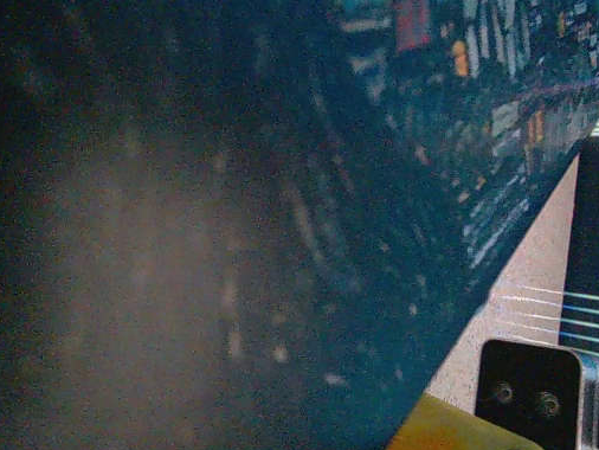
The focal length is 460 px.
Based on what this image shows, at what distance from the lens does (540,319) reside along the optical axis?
1.602 feet

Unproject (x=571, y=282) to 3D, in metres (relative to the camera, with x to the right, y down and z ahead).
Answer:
(0.358, 0.076, 0.598)

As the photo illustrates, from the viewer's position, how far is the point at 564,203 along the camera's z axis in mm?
535

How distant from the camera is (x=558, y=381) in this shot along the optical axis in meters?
0.162

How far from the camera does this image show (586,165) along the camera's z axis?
0.624 m

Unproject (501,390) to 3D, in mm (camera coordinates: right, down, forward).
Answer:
(79, 65, 179)

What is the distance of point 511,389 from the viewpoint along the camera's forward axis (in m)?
0.175

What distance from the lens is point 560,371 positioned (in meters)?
0.163

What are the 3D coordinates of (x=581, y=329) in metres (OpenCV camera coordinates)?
(0.361, 0.134, 0.579)

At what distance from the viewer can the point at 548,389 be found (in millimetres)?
164

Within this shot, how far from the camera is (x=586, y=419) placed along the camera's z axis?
6.05 inches

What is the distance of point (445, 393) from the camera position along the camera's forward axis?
291 mm
